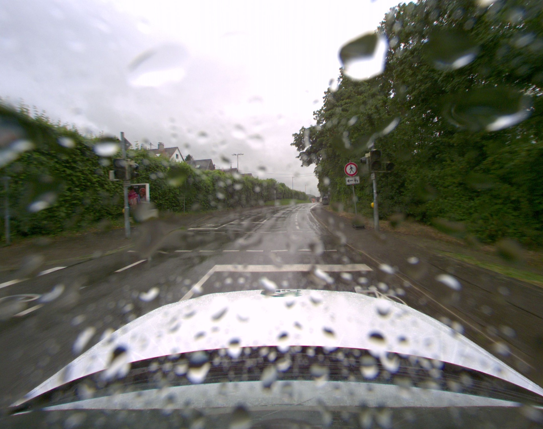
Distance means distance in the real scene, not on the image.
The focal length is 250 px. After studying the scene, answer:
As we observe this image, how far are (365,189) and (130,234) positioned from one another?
36.2 ft

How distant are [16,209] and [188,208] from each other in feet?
45.5

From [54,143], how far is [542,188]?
51.1ft

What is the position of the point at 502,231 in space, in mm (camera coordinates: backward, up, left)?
(-6647, -460, -6337)

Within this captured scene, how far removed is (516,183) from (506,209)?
842 millimetres

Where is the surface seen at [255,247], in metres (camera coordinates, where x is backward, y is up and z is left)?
(-7.76, -1.00, 0.49)

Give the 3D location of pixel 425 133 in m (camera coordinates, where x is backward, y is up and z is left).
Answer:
(-9.36, 3.19, -6.11)

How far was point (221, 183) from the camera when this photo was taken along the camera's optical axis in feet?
89.1

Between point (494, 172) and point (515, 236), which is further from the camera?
point (494, 172)

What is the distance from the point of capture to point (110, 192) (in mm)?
12105

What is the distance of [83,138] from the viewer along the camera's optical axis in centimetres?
1015

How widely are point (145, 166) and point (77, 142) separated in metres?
4.89

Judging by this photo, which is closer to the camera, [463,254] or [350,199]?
[463,254]

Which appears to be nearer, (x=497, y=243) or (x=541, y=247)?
(x=541, y=247)

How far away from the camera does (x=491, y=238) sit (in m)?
7.12

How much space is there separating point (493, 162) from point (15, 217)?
603 inches

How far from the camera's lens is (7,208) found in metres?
7.82

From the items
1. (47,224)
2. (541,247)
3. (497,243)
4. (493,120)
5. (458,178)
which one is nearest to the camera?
(541,247)

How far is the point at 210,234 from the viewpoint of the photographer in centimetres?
2479

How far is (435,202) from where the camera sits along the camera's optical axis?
8394 millimetres

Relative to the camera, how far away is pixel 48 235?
9.10 metres

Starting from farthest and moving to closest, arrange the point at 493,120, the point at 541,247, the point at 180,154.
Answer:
1. the point at 180,154
2. the point at 493,120
3. the point at 541,247

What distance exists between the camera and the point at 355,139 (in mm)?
14476
